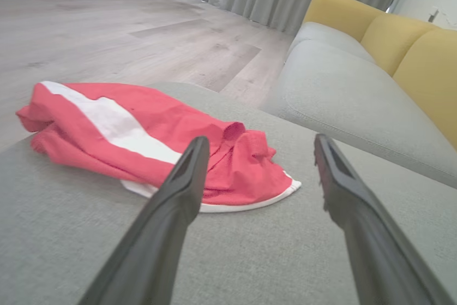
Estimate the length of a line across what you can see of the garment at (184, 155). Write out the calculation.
True size ~ 28.3 cm
Edge pixels: (32, 99), (289, 194)
Size in the image = sqrt((289 - 32)**2 + (194 - 99)**2) = 274 px
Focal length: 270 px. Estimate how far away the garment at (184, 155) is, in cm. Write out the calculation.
Distance = focal length * true size / size in the image = 270 * 28.3 / 274 = 27.9 cm
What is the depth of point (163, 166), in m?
0.239
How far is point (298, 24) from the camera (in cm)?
359.0
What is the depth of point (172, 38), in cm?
183.4
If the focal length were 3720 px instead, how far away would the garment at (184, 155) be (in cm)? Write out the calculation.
Distance = focal length * true size / size in the image = 3720 * 28.3 / 274 = 384.2 cm
